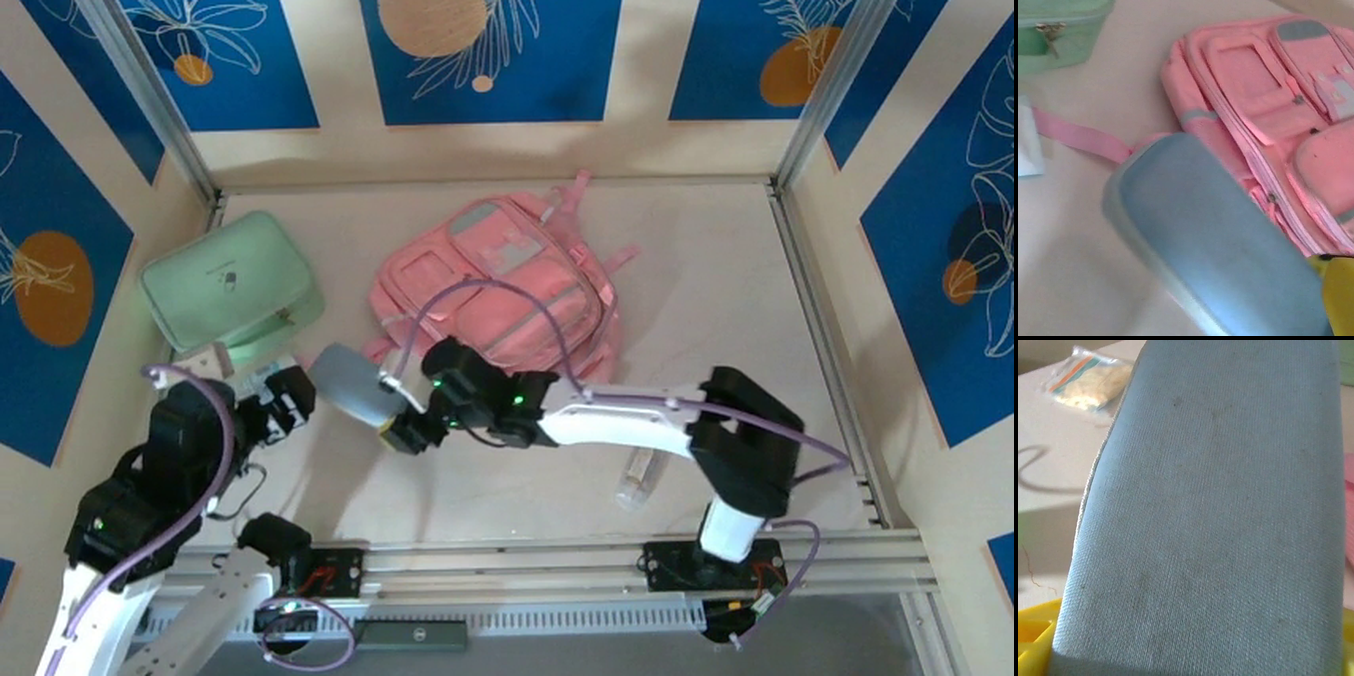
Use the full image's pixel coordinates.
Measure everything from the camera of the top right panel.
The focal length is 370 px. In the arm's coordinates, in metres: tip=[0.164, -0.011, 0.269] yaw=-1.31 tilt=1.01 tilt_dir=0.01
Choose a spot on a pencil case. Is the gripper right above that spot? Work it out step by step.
Pencil case: pixel (1226, 247)
Going straight down, the gripper lands at: (1029, 320)
Gap right in the image ≈ 0.088 m
Gap up in the image ≈ 0.032 m
Image right, in the arm's axes = (cos(yaw), sin(yaw)) = (cos(-1.31), sin(-1.31)) = (0.258, -0.966)
Image up, in the arm's axes = (-sin(yaw), cos(yaw)) = (0.966, 0.258)
Move = gap right × image right + gap up × image up = 0.088 × (0.258, -0.966) + 0.032 × (0.966, 0.258) = (0.054, -0.077) m
Target = tip + move = (0.164, -0.011) + (0.054, -0.077) = (0.218, -0.088) m
Distance to move = √(0.054² + (-0.077)²) = 0.094 m
Lined up (within 0.02 m)? 0.094 ≥ 0.02, so no
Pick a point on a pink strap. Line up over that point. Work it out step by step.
Pink strap: pixel (1081, 133)
Going straight down, the gripper lands at: (1029, 320)
Gap right in the image ≈ 0.030 m
Gap up in the image ≈ 0.178 m
Image right, in the arm's axes = (cos(yaw), sin(yaw)) = (cos(-1.31), sin(-1.31)) = (0.258, -0.966)
Image up, in the arm's axes = (-sin(yaw), cos(yaw)) = (0.966, 0.258)
Move = gap right × image right + gap up × image up = 0.030 × (0.258, -0.966) + 0.178 × (0.966, 0.258) = (0.180, 0.017) m
Target = tip + move = (0.164, -0.011) + (0.180, 0.017) = (0.344, 0.006) m
Distance to move = √(0.180² + 0.017²) = 0.181 m
Lined up to begin with (within 0.02 m)? 0.181 ≥ 0.02, so no
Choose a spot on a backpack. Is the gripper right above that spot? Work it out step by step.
Backpack: pixel (1310, 116)
Going straight down, the gripper lands at: (1029, 320)
Gap right in the image ≈ 0.300 m
Gap up in the image ≈ 0.224 m
Image right, in the arm's axes = (cos(yaw), sin(yaw)) = (cos(-1.31), sin(-1.31)) = (0.258, -0.966)
Image up, in the arm's axes = (-sin(yaw), cos(yaw)) = (0.966, 0.258)
Move = gap right × image right + gap up × image up = 0.300 × (0.258, -0.966) + 0.224 × (0.966, 0.258) = (0.294, -0.232) m
Target = tip + move = (0.164, -0.011) + (0.294, -0.232) = (0.458, -0.243) m
Distance to move = √(0.294² + (-0.232)²) = 0.375 m
Lined up (within 0.02 m)? 0.375 ≥ 0.02, so no
